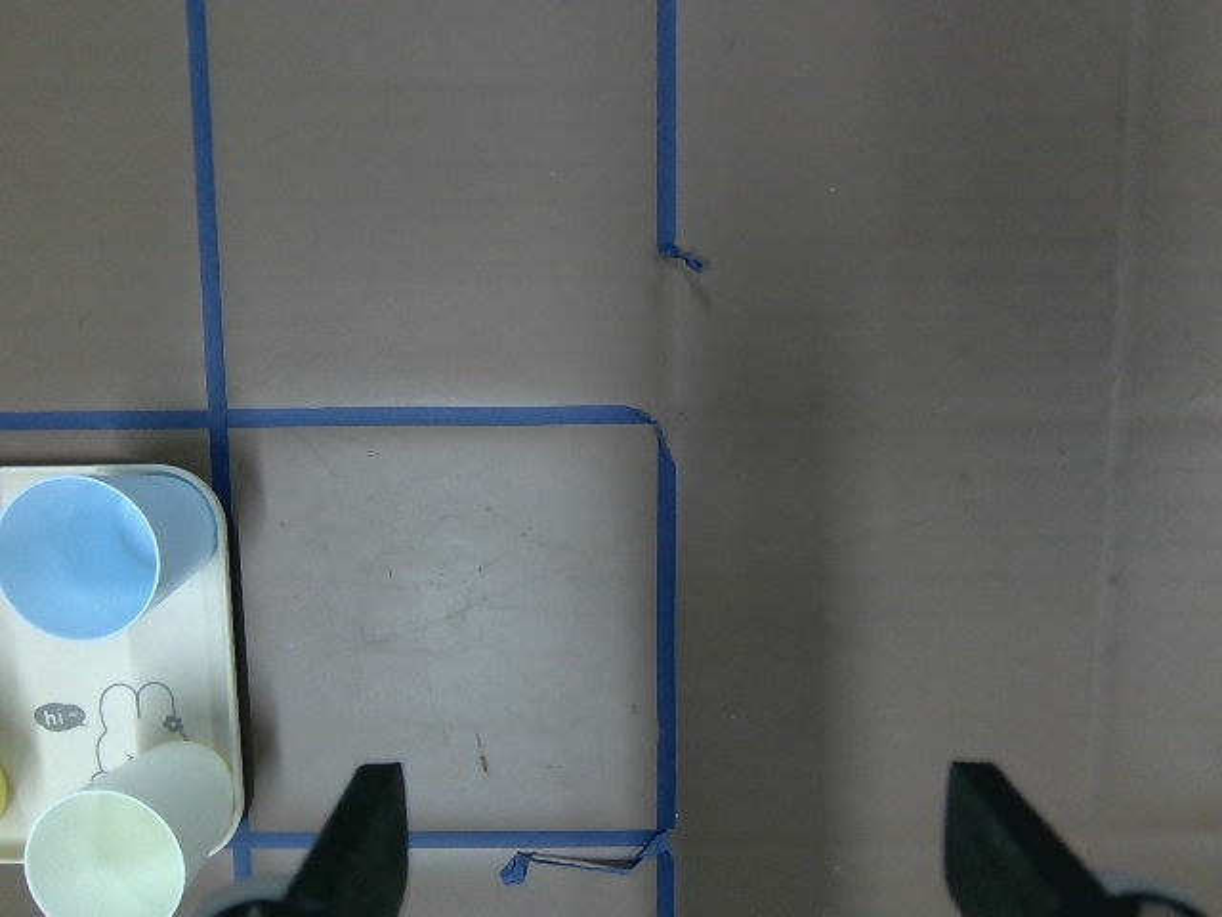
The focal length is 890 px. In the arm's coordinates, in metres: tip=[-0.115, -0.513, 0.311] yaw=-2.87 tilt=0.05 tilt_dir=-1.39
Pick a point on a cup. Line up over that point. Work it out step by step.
Cup: pixel (121, 845)
Where the gripper would land: (641, 530)
Offset right in the image: about -0.281 m
Offset up in the image: about -0.160 m
Image right, in the arm's axes = (cos(yaw), sin(yaw)) = (cos(-2.87), sin(-2.87)) = (-0.963, -0.268)
Image up, in the arm's axes = (-sin(yaw), cos(yaw)) = (0.268, -0.963)
Move = offset right * image right + offset up * image up = -0.281 * (-0.963, -0.268) + (-0.160) * (0.268, -0.963) = (0.228, 0.229) m
Target = tip + move = (-0.115, -0.513) + (0.228, 0.229) = (0.113, -0.284) m
Length of the move = sqrt(0.228^2 + 0.229^2) = 0.323 m
Lined up before moving (within 0.02 m)? 0.323 >= 0.02, so no
